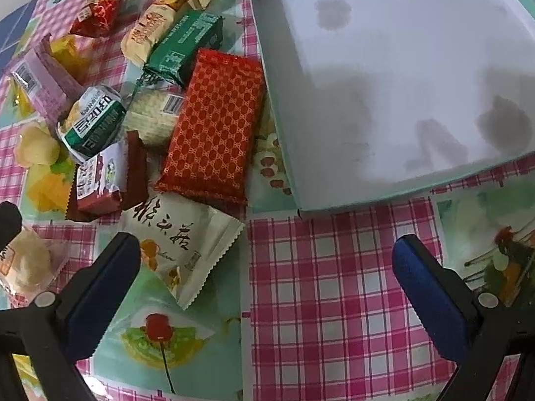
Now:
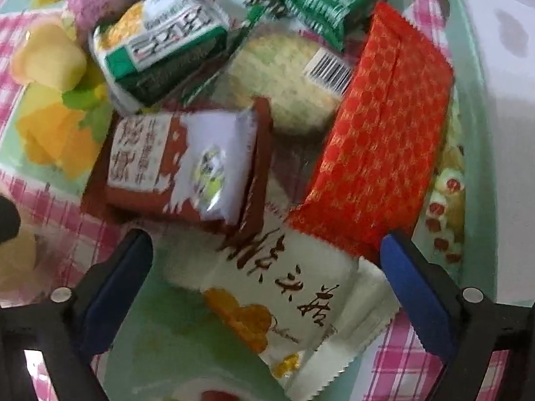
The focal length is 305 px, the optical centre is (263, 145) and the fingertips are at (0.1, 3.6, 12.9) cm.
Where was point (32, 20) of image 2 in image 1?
[20, 128]
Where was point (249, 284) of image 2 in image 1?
[144, 228]
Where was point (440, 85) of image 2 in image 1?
[250, 82]
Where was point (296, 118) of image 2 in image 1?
[157, 136]
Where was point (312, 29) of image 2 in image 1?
[171, 82]
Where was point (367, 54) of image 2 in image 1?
[190, 86]
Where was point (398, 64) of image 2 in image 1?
[211, 84]
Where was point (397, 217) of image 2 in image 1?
[223, 171]
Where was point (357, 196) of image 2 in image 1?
[190, 164]
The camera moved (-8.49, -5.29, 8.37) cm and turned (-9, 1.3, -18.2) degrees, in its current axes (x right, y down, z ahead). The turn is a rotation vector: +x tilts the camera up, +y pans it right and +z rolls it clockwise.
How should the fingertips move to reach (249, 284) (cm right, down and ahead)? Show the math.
Same point in image 1: (144, 228)
Lens distortion: large, but it mostly cancels out here
Without the rotation = (144, 228) rotated by (9, -1.3, 18.2) degrees = (126, 138)
Parallax in y = 138 - 284 = -146 px
Pixels from centre = 138 - 145 = -7 px
Depth = (focal length × move down - pixels from centre × move ahead) / parallax = (305 × (-5.29) - (-7) × 8.37) / (-146) = (-1613.45 - (-58.59)) / (-146) = -1554.86 / (-146) = 10.6 cm
Right of the camera ≈ -0.5 cm
Down from the camera ≈ 5.2 cm
From the fingertips = (right, down, depth) - fingertips = (-0.5, 5.2, 10.6) - (0.1, 3.6, 12.9) = (-0.6, 1.6, -2.3) cm
Is that point where the fingertips would close? maybe
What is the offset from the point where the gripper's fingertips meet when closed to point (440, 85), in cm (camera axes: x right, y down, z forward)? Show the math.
Same point in image 1: (250, 82)
Lens distortion: too large to triangulate
Depth by eye ≈ 13.6 cm
Right of the camera ≈ 9.2 cm
Down from the camera ≈ -3.1 cm
From the fingertips = (right, down, depth) - fingertips = (9.2, -3.1, 13.6) - (0.1, 3.6, 12.9) = (9.1, -6.7, 0.7) cm
Is that point where the fingertips would close? no
